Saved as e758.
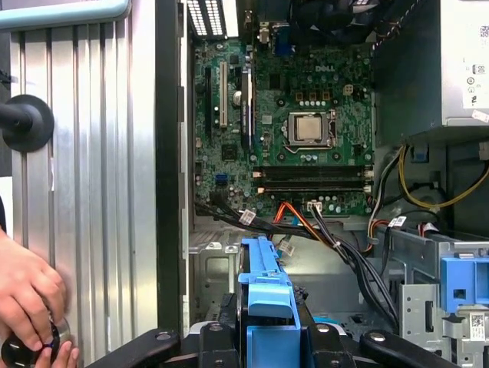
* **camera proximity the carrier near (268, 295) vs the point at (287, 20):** the carrier near (268, 295)
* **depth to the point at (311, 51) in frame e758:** 16 in
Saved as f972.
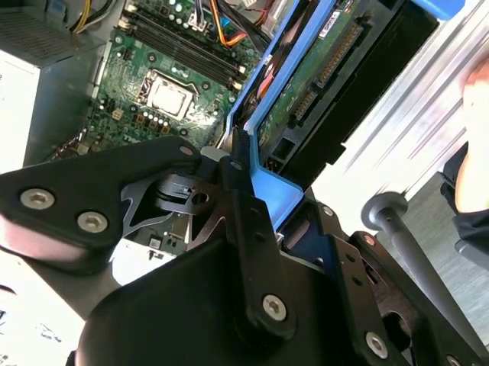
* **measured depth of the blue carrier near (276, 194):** 5 in
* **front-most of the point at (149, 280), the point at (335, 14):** the point at (149, 280)
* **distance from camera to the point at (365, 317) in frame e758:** 17 in
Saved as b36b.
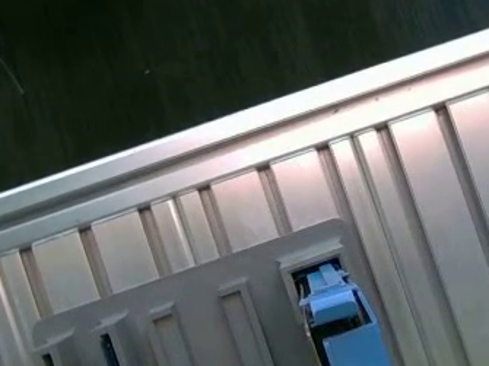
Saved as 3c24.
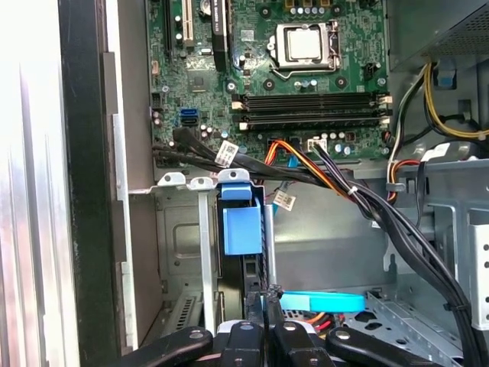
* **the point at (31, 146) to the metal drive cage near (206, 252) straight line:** 10 in
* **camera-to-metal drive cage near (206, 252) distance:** 7 in
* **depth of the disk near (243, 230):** 7 in
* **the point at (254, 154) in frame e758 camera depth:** 16 in
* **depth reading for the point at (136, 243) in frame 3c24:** 9 in
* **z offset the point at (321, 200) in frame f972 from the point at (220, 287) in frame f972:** 18 in
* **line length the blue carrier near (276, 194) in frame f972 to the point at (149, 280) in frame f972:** 3 in
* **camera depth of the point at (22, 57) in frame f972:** 10 in
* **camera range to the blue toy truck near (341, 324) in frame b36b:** 8 in
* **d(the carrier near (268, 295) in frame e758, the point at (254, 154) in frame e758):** 12 in
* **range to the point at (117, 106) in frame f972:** 16 in
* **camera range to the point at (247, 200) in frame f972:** 4 in
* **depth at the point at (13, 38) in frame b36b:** 49 in
